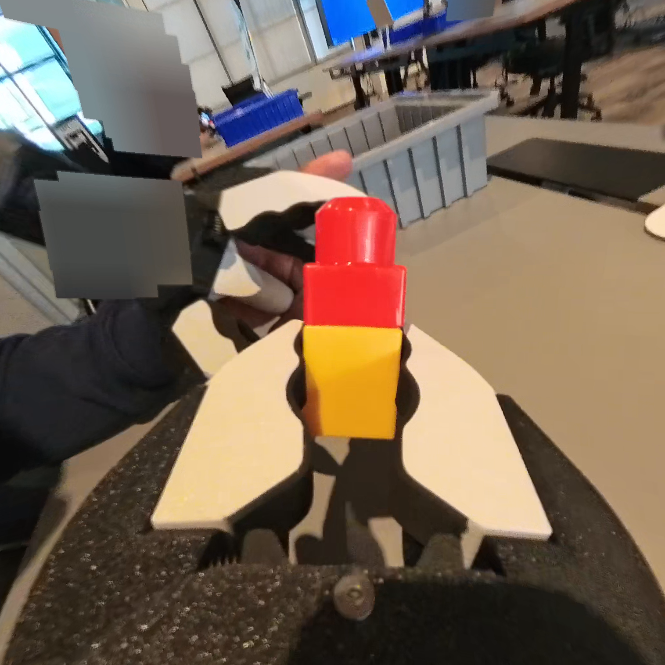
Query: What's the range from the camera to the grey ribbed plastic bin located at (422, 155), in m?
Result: 0.419 meters
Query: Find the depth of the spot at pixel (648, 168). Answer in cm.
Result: 36.4 centimeters
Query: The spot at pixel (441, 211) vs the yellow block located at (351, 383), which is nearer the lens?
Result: the yellow block located at (351, 383)
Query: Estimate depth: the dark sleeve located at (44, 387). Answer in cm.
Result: 30.4 centimeters
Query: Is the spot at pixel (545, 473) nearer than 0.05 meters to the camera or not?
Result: no
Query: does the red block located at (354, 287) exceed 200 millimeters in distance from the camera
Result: no
